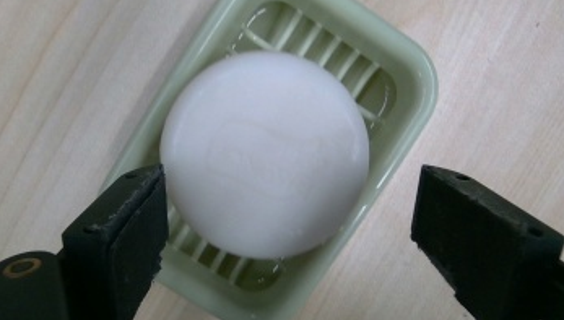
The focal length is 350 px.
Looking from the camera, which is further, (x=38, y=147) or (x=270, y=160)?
(x=38, y=147)

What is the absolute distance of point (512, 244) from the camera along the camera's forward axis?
69 millimetres

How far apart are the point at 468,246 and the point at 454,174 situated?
19 mm

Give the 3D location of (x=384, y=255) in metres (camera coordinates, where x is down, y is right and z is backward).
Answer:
(0.044, 0.047, -0.164)

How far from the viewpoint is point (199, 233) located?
10.8 centimetres

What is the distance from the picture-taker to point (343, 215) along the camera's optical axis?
111 mm

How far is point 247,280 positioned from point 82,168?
0.288 feet

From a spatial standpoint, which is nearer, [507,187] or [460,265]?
[460,265]

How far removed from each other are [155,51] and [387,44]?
95 mm

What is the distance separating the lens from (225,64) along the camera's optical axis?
108 millimetres

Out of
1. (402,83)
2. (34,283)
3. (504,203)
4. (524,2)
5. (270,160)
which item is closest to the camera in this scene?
(34,283)

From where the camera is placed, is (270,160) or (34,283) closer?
(34,283)

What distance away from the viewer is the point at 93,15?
0.146m

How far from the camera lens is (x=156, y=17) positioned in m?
0.148

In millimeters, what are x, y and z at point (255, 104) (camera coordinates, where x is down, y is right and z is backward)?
(-16, -8, -104)

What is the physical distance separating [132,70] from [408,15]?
0.122 meters

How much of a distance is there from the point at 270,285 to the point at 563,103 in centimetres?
15.3

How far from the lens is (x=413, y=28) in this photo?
15.8 centimetres

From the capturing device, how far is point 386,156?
5.07 inches

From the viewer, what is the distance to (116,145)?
0.151 meters

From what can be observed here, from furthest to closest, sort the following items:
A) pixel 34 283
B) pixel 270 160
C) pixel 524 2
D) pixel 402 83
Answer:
pixel 524 2 → pixel 402 83 → pixel 270 160 → pixel 34 283

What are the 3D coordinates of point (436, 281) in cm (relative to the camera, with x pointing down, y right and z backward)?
(5.7, 7.1, -16.8)

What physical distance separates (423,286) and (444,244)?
0.302 ft
